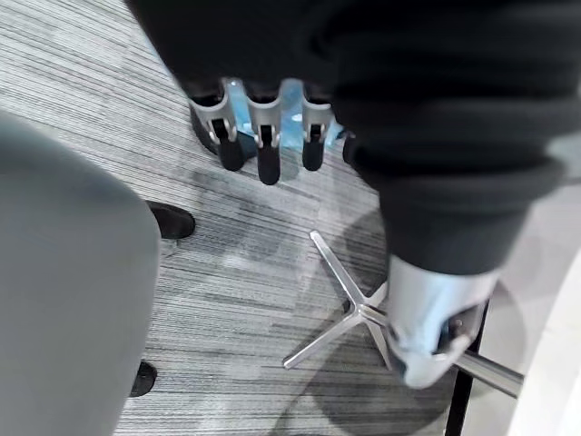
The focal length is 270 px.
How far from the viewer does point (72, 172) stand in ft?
0.38

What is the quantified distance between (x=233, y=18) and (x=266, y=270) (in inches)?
23.30

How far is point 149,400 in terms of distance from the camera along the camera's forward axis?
1.773ft

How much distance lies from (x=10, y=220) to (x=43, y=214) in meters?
0.01

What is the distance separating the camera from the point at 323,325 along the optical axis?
26.83 inches

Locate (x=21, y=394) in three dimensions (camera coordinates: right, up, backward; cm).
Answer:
(-9.9, -6.0, -9.4)

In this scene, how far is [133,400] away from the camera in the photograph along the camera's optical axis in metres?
0.53

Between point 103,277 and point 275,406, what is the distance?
0.65m

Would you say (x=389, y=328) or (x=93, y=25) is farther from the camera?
(x=93, y=25)

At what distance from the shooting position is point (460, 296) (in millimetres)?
61

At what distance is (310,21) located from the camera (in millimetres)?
44

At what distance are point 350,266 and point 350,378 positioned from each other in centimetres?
29.4

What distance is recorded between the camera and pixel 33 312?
9.8 cm

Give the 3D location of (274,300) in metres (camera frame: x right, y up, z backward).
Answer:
(-0.057, -0.174, -0.632)

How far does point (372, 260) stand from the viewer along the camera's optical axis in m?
0.73

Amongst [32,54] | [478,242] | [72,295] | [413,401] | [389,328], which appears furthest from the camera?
[413,401]

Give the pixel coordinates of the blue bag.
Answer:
(292, 99)

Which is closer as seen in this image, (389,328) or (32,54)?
(389,328)
